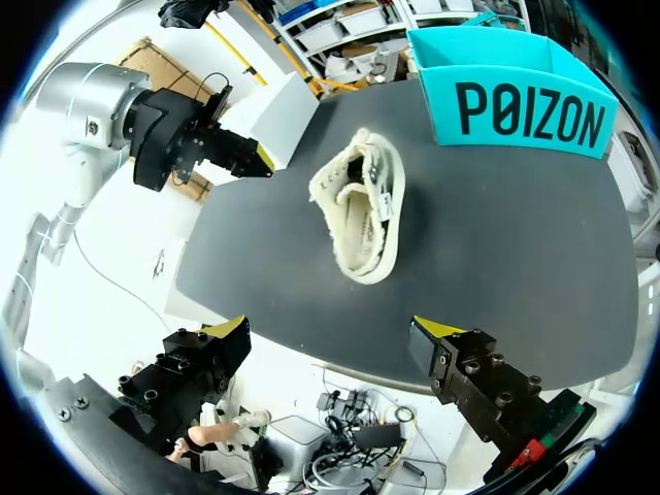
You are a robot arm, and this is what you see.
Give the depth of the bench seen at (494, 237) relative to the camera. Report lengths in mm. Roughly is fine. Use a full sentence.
From where the picture was taken, the bench seen at (494, 237) is about 232 mm away.
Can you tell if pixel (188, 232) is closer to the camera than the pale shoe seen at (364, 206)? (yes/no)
No.
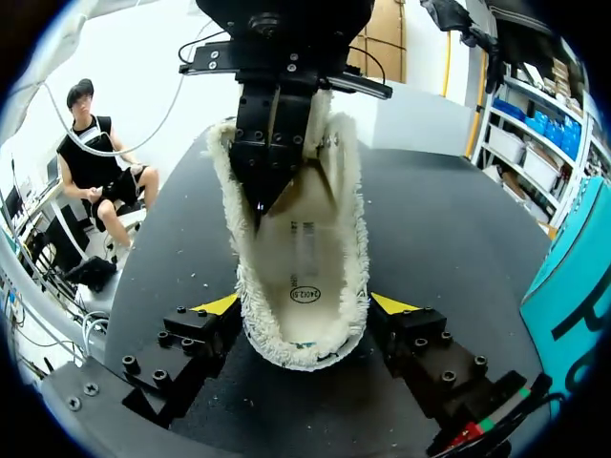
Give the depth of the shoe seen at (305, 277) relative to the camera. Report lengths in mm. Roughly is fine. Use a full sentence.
From where the picture was taken, the shoe seen at (305, 277) is about 123 mm away.
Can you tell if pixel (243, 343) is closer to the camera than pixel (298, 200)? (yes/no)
Yes.
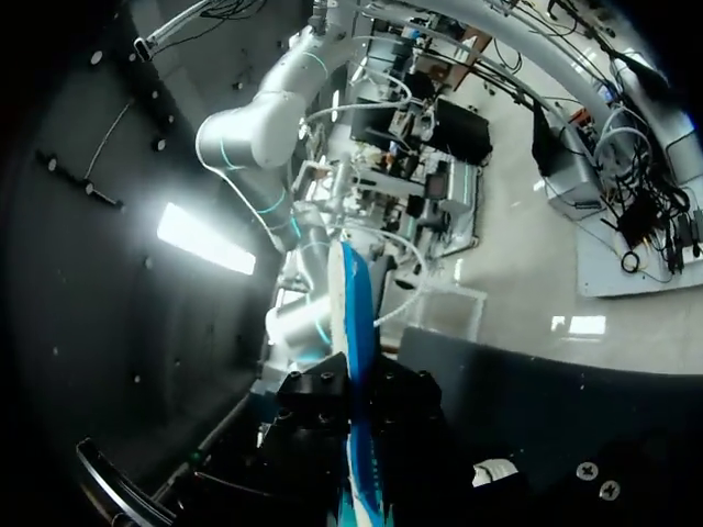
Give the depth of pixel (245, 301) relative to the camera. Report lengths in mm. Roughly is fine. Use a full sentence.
From where the picture was taken, pixel (245, 301) is about 5512 mm away.
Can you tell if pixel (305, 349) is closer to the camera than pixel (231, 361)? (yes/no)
Yes.
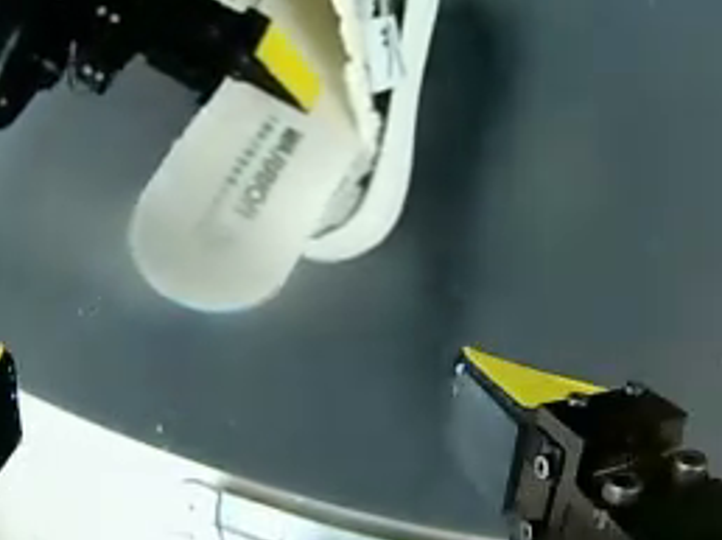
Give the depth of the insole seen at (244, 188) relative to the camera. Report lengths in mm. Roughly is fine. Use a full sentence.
From where the picture was taken, the insole seen at (244, 188) is about 235 mm away.
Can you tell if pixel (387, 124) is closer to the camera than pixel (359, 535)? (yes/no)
Yes.
